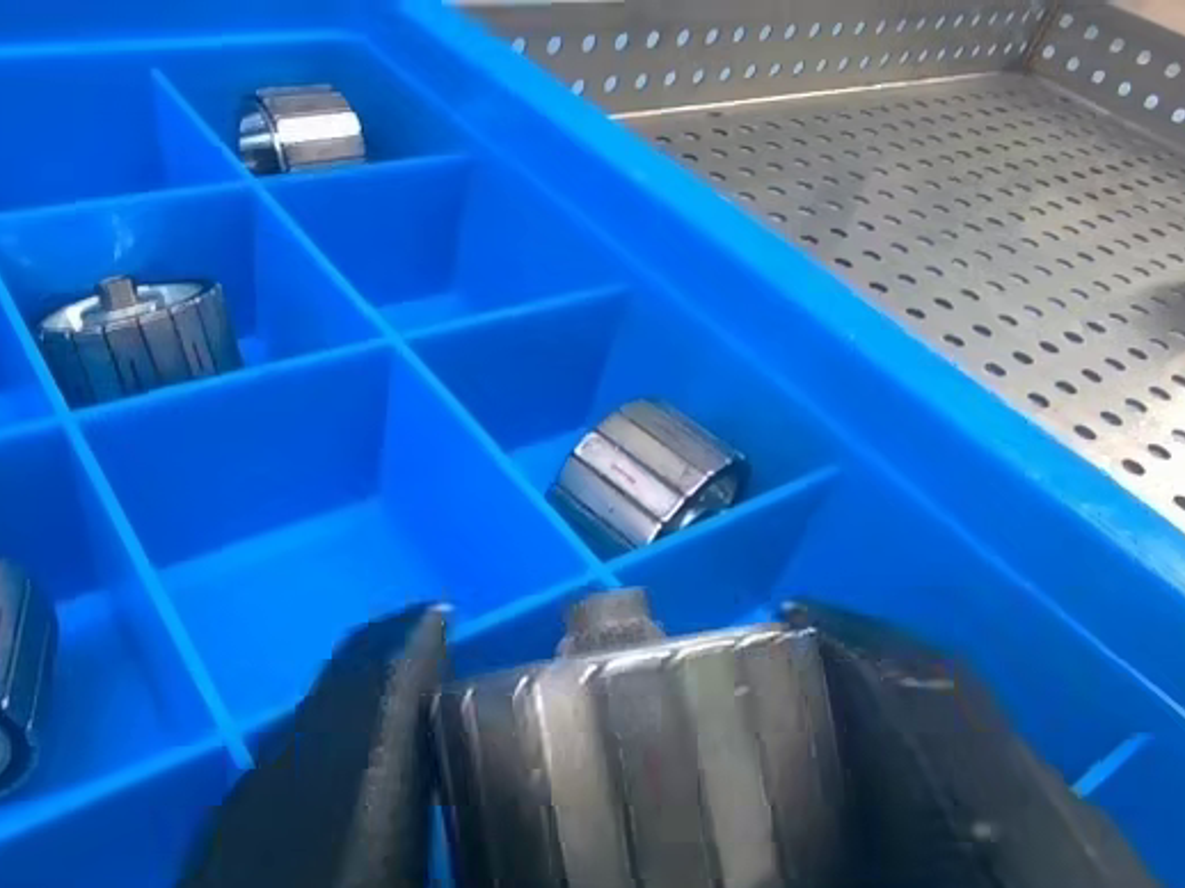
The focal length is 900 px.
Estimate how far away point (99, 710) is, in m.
0.131
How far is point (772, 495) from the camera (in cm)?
13.8
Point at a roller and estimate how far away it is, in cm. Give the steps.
Position in the image: (637, 774)
Edge pixels: (443, 791), (835, 738)
Size in the image = √((835 − 443)² + (791 − 738)²) = 396 px
Real size ≈ 3.7 cm
Distance from the camera = focal length × real size ÷ size in the image = 900 × 3.7 ÷ 396 = 8.4 cm
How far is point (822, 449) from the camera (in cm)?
14.6
